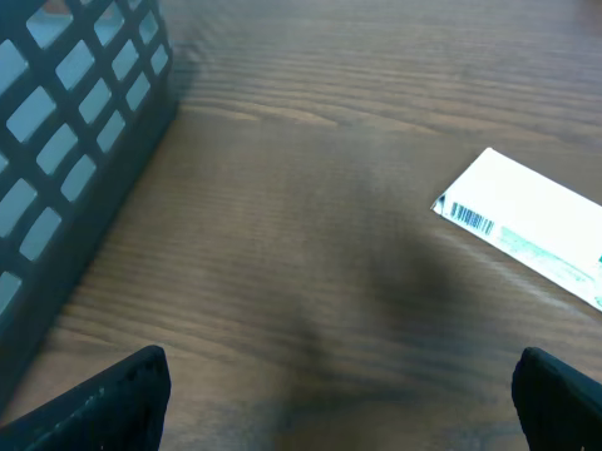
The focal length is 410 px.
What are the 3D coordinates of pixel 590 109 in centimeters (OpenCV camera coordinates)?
(21.5, -8.6, 28.2)

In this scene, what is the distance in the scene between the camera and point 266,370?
0.212 m

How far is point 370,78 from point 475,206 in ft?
0.515

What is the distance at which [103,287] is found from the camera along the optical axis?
0.250 m

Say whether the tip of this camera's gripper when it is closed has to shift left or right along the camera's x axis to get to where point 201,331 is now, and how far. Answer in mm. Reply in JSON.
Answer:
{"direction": "left", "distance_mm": 62}

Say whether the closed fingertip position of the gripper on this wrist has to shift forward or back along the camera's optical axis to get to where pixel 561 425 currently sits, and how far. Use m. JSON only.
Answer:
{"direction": "back", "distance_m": 0.023}

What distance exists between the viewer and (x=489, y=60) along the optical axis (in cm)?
32.4

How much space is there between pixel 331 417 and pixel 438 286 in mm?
90

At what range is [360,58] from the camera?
0.343 metres

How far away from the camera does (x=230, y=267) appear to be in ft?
0.811

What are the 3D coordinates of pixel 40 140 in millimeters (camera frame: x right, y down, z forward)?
(-120, -39, 199)

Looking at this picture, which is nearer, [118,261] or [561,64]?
[118,261]

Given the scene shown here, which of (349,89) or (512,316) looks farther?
(349,89)

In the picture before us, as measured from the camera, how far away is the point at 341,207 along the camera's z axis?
0.856 ft

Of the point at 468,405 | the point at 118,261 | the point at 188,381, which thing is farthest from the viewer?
the point at 118,261

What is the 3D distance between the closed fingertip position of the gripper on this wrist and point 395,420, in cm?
11.9

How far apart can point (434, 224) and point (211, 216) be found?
0.466 feet

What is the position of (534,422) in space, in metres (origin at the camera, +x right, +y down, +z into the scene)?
(0.050, 0.042, 0.082)

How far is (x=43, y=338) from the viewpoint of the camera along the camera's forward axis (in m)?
0.235

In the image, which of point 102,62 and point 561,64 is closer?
point 102,62

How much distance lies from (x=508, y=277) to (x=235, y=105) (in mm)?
234

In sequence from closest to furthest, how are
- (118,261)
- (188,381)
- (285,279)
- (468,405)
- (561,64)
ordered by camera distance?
(468,405)
(188,381)
(285,279)
(118,261)
(561,64)

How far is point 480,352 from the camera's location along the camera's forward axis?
0.201m

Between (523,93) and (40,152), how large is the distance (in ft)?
1.037

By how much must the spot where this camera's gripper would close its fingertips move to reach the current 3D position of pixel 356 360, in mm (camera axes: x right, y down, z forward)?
(21, 36, 113)

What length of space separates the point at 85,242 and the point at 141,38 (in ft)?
0.423

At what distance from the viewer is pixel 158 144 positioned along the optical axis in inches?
12.25
